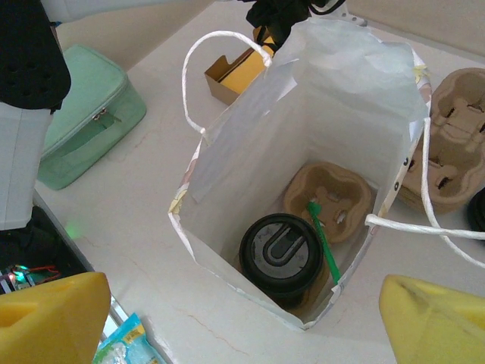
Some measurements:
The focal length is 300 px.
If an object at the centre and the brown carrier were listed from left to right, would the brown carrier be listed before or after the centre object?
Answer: After.
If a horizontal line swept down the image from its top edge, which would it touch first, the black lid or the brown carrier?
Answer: The brown carrier.
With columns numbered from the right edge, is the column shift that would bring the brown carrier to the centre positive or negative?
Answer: Positive.
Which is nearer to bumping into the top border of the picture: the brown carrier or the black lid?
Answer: The brown carrier.
